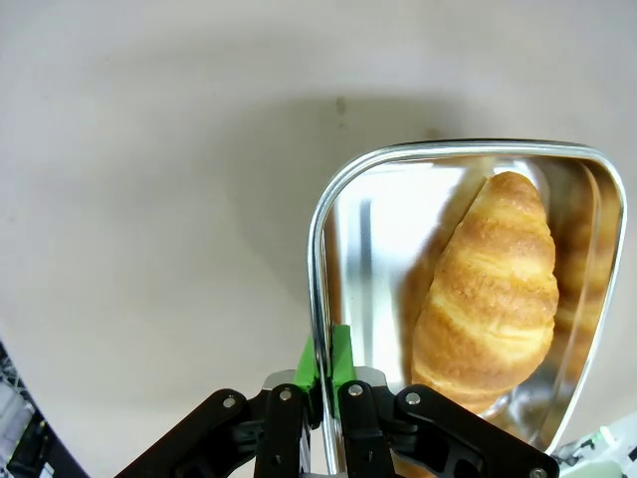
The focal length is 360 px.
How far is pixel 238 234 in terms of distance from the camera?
21.9 centimetres

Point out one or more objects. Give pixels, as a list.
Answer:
- filled pan (317, 250)

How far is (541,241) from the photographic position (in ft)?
0.51

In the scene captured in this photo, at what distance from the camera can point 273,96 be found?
0.621ft

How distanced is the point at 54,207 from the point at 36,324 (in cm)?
11.3

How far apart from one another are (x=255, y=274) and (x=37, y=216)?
0.17 m

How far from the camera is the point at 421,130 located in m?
0.20

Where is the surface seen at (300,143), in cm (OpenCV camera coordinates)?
(-1.1, -5.7, 20.1)

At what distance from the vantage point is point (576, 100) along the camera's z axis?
0.20 metres

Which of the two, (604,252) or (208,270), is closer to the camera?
(604,252)

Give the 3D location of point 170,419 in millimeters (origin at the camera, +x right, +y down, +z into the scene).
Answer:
(-133, 157, 280)

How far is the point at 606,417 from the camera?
0.38m

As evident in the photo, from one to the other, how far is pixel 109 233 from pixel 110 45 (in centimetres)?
12.0

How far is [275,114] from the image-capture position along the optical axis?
0.19 metres

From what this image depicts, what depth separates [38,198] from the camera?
0.639 ft

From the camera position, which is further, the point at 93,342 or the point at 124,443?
the point at 124,443

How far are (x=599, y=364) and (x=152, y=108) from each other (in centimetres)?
49.9

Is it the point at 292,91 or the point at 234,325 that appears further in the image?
the point at 234,325
